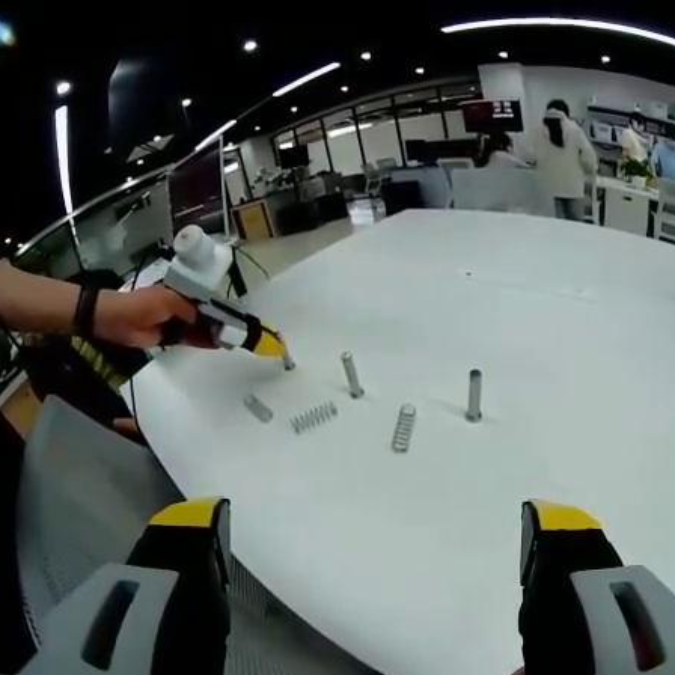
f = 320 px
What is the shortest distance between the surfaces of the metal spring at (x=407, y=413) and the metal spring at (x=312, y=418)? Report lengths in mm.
72

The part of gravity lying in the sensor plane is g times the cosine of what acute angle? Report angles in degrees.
30

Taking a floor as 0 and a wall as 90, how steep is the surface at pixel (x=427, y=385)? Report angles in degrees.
0

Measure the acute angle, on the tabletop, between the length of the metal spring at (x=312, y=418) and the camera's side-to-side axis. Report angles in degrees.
25

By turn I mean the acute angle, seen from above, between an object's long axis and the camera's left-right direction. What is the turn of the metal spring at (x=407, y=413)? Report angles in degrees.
70

